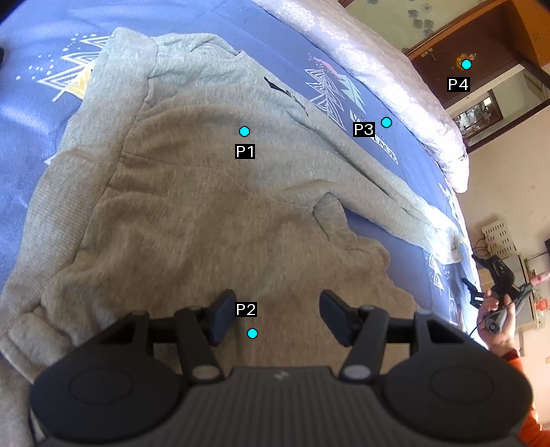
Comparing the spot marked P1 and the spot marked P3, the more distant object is the spot marked P3.
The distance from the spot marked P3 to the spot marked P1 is 521 mm.
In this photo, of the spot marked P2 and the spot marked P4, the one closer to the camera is the spot marked P2.
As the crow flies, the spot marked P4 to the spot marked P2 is 2684 mm.
